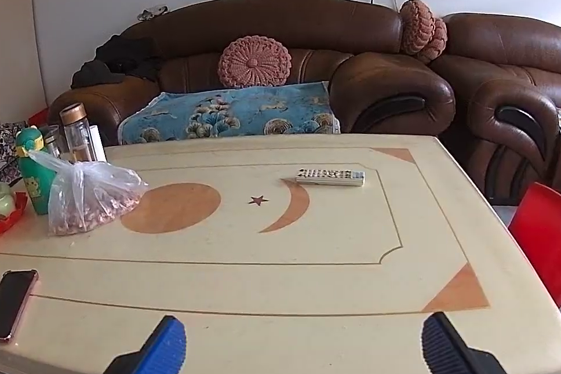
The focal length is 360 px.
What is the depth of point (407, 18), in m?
1.731
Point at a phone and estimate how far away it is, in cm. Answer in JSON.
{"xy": [5, 308], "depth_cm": 41.1}
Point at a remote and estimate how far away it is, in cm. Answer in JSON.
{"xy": [330, 177], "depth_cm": 73.8}
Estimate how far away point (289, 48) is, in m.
1.795
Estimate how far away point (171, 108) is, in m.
1.479
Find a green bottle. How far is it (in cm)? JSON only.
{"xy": [37, 177], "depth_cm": 62.3}
